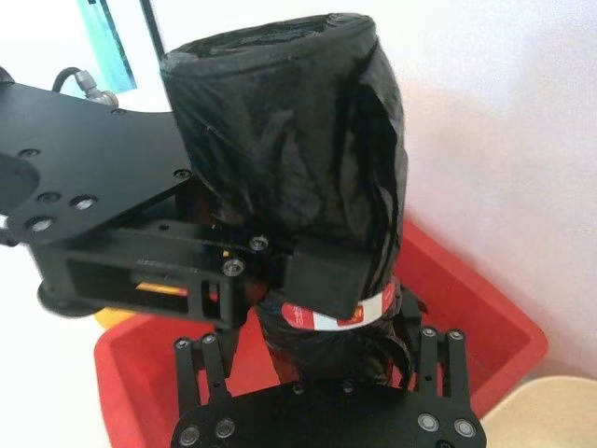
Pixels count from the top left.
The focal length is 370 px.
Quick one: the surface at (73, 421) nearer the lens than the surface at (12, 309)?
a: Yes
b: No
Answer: a
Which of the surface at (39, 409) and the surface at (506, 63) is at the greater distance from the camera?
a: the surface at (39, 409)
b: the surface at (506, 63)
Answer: a
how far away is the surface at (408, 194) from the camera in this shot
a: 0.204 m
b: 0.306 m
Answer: b
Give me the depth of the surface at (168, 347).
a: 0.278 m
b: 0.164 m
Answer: a
